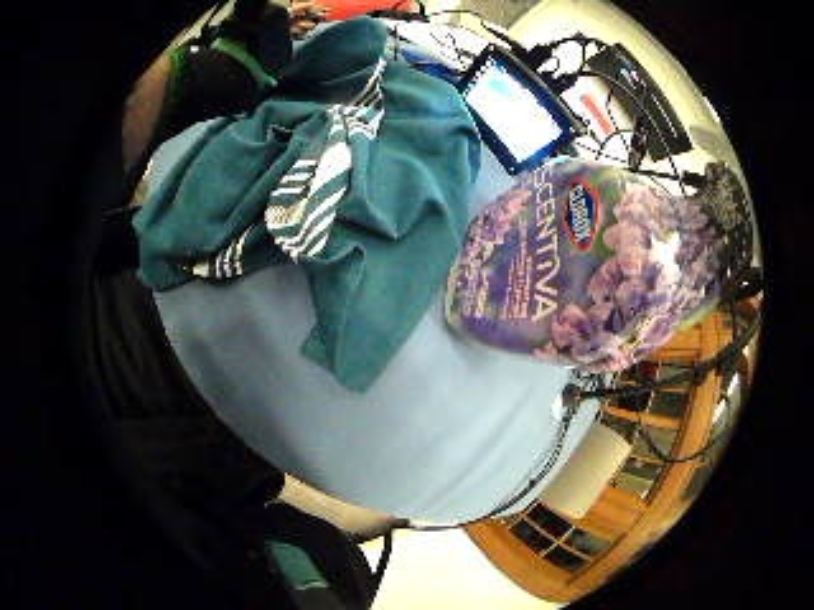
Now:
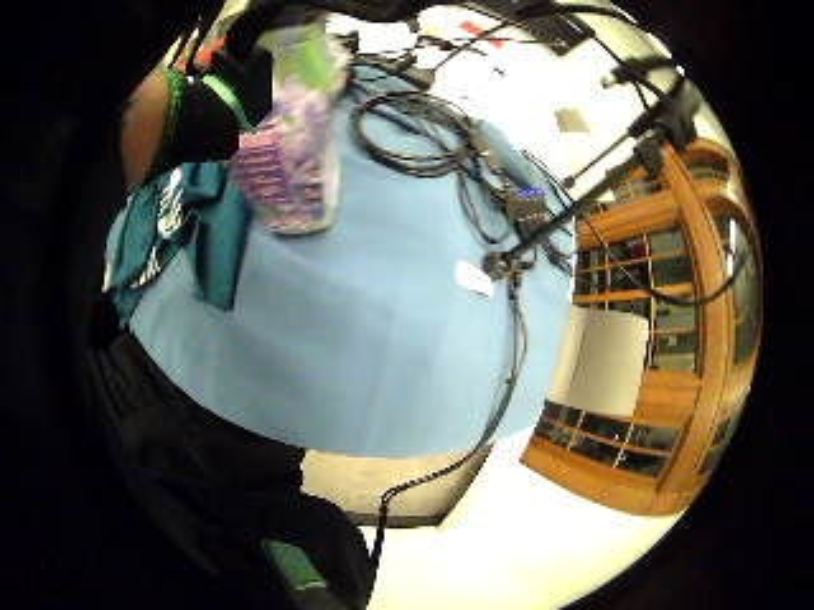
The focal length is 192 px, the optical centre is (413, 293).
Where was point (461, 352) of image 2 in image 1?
[523, 458]
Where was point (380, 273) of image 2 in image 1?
[511, 395]
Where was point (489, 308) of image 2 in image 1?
[552, 428]
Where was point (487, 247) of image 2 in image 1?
[570, 379]
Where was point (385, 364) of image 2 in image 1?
[479, 464]
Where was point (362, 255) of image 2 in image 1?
[507, 377]
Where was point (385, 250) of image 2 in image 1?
[522, 375]
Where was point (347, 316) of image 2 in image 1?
[475, 427]
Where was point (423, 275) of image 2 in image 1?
[533, 400]
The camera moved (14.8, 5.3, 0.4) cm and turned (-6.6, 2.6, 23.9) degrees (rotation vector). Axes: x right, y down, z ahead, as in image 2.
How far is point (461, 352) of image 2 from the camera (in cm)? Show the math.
Match in image 1: (523, 458)
Lens distortion: too large to triangulate
Depth ~ 18.9 cm
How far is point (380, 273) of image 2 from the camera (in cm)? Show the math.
Match in image 1: (511, 395)
Lens distortion: too large to triangulate
Depth ~ 17.1 cm
